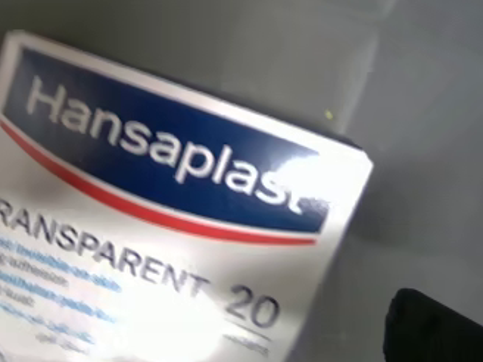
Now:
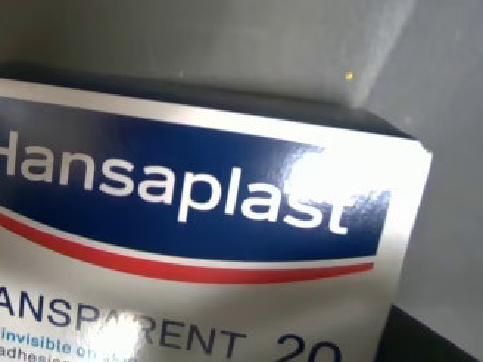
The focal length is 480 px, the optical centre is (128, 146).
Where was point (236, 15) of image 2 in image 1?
[231, 73]
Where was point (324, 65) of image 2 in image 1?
[306, 109]
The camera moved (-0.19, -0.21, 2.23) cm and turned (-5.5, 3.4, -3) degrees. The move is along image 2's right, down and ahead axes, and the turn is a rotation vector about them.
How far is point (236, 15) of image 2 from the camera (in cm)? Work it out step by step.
Same point in image 1: (231, 73)
Lens distortion: small
With the camera's turn undone = (231, 73) rotated by (5.5, -3.4, 3) degrees = (208, 31)
Shift in x = 208 - 236 = -28 px
Pixels from centre = 208 - 128 = 80 px
Depth = (focal length × move right - pixels from centre × move ahead) / shift = (480 × (-0.19) - 80 × 2.23) / (-28) = (-91.2 - 178.4) / (-28) = -269.6 / (-28) = 9.6 cm
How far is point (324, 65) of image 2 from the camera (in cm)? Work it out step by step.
Same point in image 1: (306, 109)
Lens distortion: small
With the camera's turn undone = (306, 109) rotated by (5.5, -3.4, 3) degrees = (279, 72)
Shift in x = 279 - 324 = -45 px
Pixels from centre = 279 - 128 = 151 px
Depth = (focal length × move right - pixels from centre × move ahead) / shift = (480 × (-0.19) - 151 × 2.23) / (-45) = (-91.2 - 336.73) / (-45) = -427.93 / (-45) = 9.5 cm
